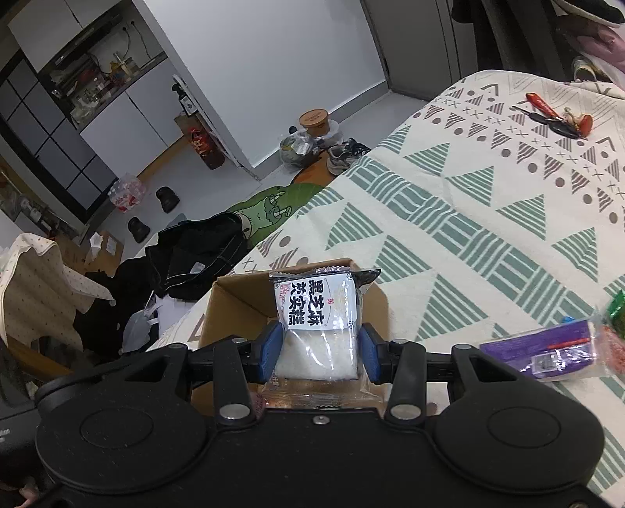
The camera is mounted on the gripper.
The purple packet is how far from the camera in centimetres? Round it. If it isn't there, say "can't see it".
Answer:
17 cm
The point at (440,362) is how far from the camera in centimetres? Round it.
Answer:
9 cm
